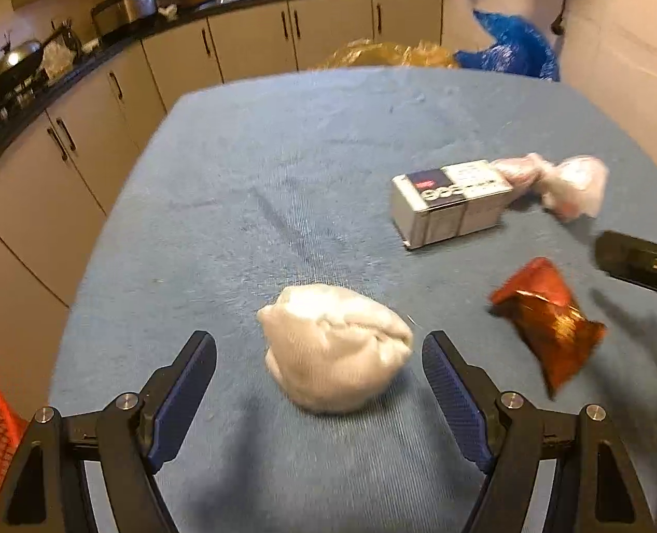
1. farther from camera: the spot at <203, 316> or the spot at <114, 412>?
the spot at <203, 316>
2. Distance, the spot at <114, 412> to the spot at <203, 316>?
around 0.115 metres
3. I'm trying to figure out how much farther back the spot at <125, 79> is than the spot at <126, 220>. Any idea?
around 0.735 metres
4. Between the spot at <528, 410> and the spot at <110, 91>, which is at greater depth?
the spot at <110, 91>
